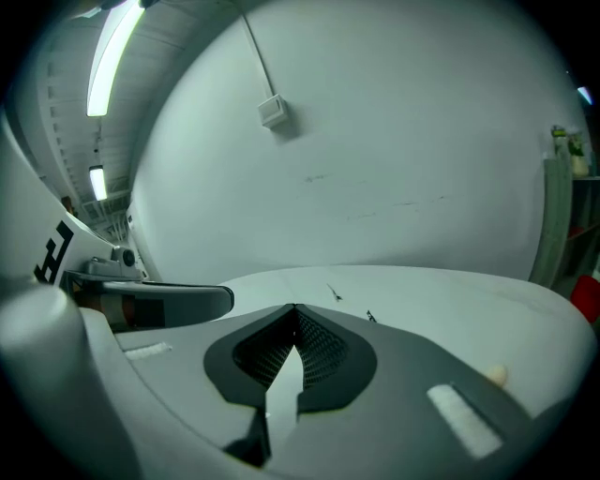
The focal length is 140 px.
(1) What's the distance to the spot at pixel (355, 263) from the camera position? No need to be exact.
Solution: about 456 millimetres
(2) Which is the far one, the spot at pixel (369, 219) or the spot at pixel (189, 172)?
Solution: the spot at pixel (189, 172)
(3) What depth does the camera see the spot at pixel (355, 161) at? No need to be exact.
Solution: about 358 millimetres
